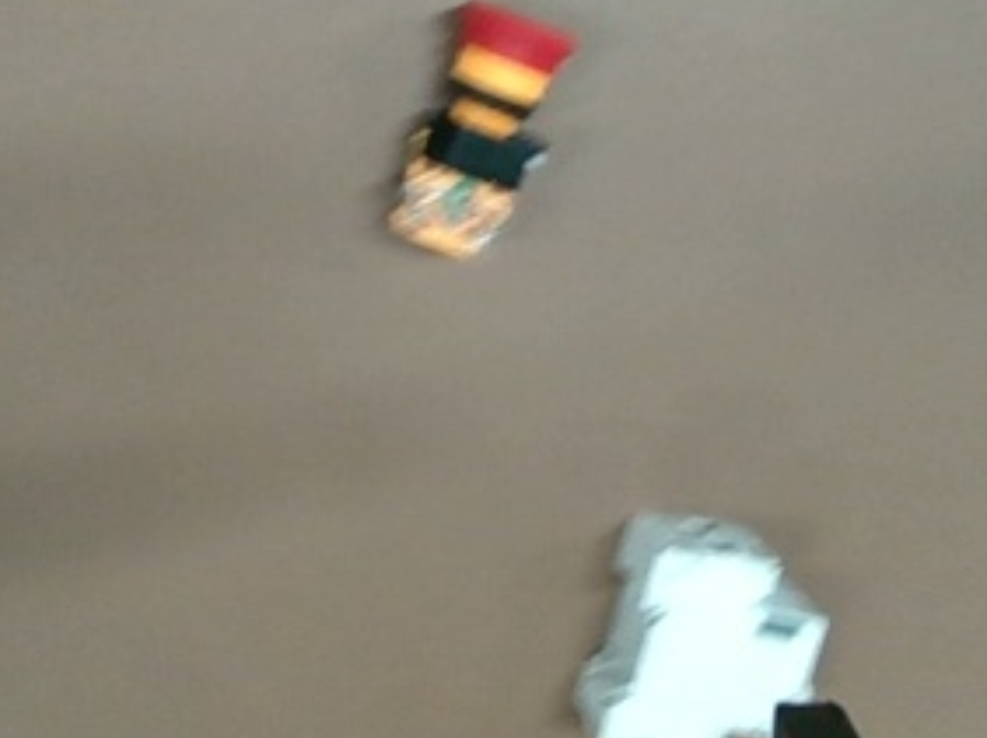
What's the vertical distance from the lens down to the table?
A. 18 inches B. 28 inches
A
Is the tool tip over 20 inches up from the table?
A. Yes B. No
B
